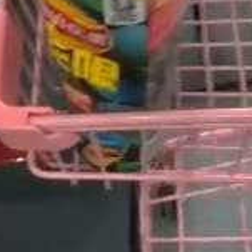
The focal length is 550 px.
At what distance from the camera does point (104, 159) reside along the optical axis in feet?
1.127

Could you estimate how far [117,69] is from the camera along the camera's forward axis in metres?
0.256

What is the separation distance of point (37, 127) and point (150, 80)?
61 millimetres

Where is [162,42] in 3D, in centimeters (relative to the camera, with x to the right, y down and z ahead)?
(1.7, -3.7, 25.2)

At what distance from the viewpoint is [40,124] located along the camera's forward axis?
0.272 m

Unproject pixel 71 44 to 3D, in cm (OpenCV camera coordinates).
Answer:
(-2.5, -3.6, 25.0)

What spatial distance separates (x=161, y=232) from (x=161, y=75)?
0.673 meters

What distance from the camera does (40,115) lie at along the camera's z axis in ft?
0.897

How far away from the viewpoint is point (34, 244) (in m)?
0.878

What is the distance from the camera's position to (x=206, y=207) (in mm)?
973

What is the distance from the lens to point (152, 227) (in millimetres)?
909

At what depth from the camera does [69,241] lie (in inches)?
34.19

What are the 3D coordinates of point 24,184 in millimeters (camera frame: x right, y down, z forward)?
(-174, 101, 929)

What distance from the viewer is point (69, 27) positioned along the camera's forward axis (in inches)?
9.27
